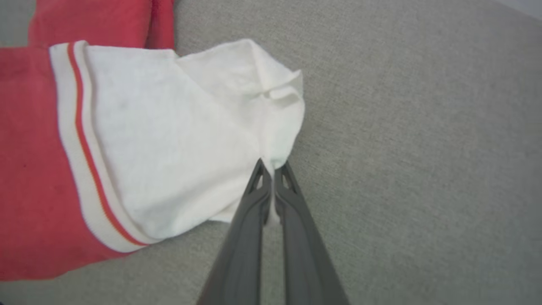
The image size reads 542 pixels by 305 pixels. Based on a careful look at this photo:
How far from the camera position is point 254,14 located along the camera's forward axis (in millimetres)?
189

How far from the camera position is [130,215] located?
5.45 inches

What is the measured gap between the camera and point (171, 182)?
0.469ft

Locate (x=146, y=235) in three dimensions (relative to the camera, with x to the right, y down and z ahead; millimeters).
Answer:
(-87, 59, 141)

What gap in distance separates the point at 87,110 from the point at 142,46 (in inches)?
2.60

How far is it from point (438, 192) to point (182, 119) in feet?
0.645

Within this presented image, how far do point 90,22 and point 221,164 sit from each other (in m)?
0.168

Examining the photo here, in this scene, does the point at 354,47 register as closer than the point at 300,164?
No

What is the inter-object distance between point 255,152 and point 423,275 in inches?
5.60

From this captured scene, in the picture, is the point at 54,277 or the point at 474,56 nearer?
the point at 54,277

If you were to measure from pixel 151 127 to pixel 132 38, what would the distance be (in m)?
0.079

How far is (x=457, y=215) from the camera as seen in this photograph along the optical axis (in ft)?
0.474

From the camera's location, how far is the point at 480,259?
0.137m

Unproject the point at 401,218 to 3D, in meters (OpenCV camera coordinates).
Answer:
(0.093, 0.048, 0.144)

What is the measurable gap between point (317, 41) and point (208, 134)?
12.6 centimetres

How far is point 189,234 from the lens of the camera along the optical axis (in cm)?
14.4

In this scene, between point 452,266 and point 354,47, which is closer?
point 452,266

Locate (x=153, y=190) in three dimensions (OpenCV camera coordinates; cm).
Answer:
(-8.1, 2.7, 14.2)

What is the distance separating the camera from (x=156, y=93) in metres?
0.154

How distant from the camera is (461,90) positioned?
0.173m

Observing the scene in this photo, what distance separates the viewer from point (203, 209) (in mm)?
144
